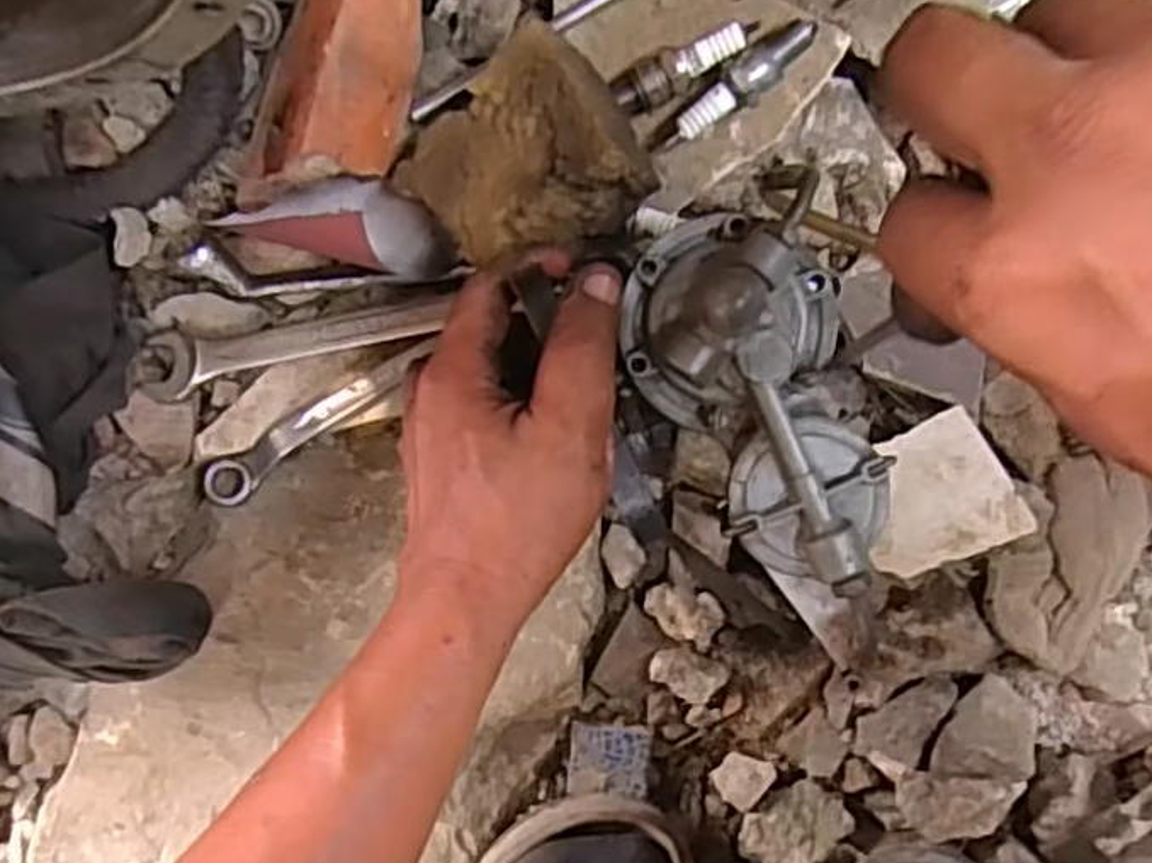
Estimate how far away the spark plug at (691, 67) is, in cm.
43.7
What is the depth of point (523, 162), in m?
0.417
